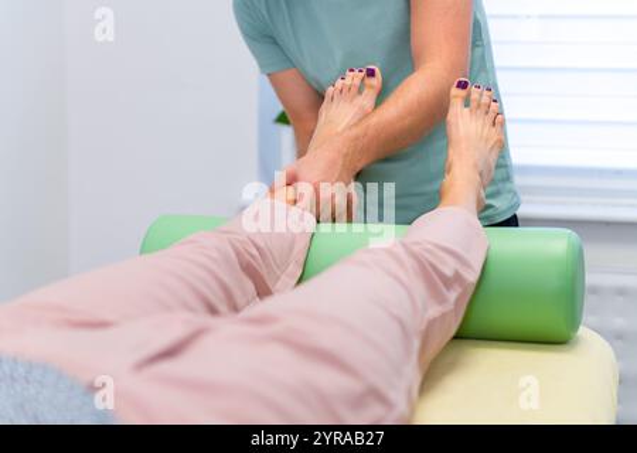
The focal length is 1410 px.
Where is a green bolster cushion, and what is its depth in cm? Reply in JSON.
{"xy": [498, 297], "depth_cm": 208.1}
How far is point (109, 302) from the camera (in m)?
1.720
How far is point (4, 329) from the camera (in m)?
1.641
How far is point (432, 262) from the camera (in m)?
1.901
